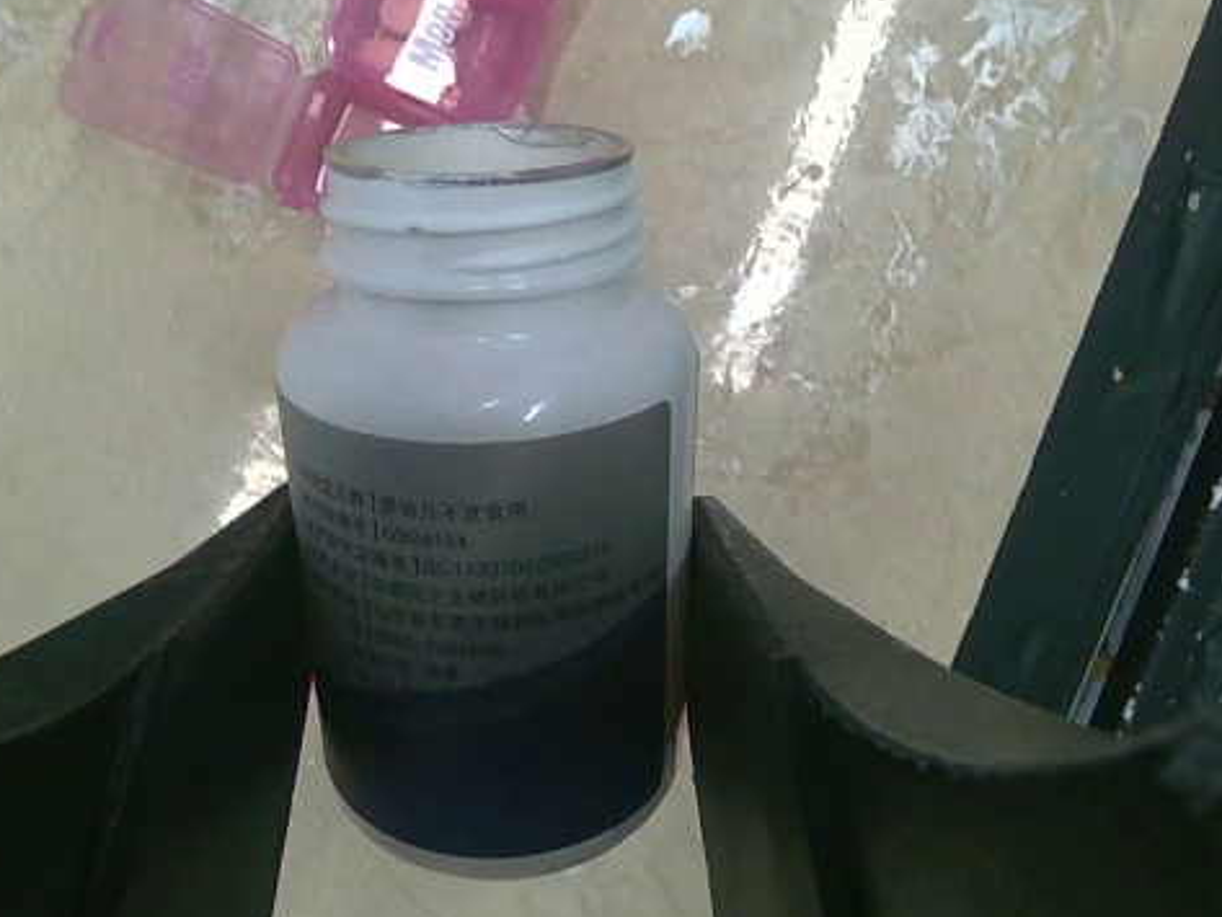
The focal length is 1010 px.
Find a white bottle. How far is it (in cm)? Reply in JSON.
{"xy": [492, 388], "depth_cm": 10.1}
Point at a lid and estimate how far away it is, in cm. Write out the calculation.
Pixel: (169, 73)
Edge pixels: (77, 31), (294, 122)
Apparent size = √((294 - 77)² + (122 - 31)²) = 235 px
Actual size ≈ 4.1 cm
Depth = focal length · actual size / apparent size = 1010 · 4.1 / 235 = 17.6 cm
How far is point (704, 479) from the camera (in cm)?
22.4
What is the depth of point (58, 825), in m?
0.06
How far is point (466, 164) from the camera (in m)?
0.10
